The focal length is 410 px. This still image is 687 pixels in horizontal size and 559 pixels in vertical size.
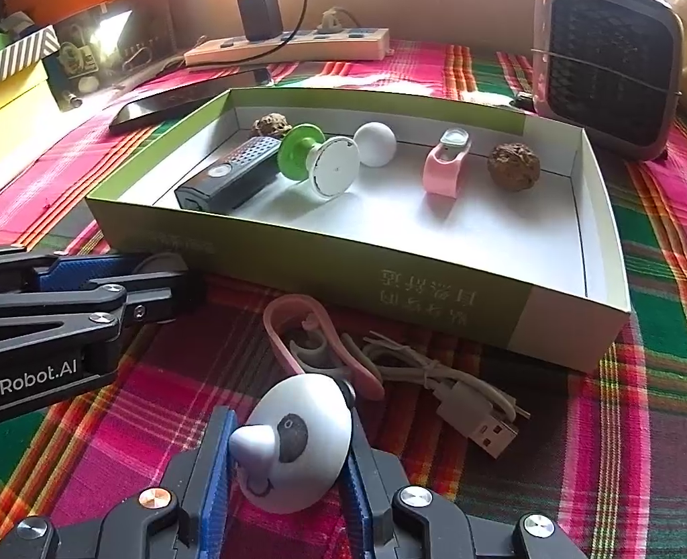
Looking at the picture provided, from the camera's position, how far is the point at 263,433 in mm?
97

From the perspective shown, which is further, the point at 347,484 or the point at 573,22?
the point at 573,22

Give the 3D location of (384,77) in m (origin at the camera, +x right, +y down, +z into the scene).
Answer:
(0.045, -0.191, 0.361)

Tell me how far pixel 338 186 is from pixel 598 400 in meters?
0.160

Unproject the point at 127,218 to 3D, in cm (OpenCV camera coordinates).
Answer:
(-10.0, -3.1, 17.4)

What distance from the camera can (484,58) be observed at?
43.9 cm

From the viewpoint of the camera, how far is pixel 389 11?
0.501 metres

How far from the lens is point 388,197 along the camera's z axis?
21.7 cm

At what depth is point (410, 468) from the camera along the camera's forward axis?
0.119m

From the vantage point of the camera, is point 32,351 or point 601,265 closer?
point 32,351

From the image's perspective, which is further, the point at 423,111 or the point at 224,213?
the point at 423,111

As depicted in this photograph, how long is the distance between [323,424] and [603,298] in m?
0.122

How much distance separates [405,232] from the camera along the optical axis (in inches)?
7.73

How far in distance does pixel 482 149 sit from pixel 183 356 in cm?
20.8

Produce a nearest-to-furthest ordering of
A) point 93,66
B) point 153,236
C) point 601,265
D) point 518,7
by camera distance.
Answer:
point 601,265
point 153,236
point 518,7
point 93,66

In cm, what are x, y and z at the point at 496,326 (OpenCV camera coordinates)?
(5.5, 1.6, 13.9)

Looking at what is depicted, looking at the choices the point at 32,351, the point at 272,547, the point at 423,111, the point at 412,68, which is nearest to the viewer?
the point at 32,351

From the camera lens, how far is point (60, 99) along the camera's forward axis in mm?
493

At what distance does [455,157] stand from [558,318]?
0.390 feet

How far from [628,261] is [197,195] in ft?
0.733

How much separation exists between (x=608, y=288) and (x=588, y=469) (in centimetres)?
6.7

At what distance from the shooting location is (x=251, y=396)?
5.52 inches

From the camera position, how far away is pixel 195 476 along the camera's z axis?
3.13 inches
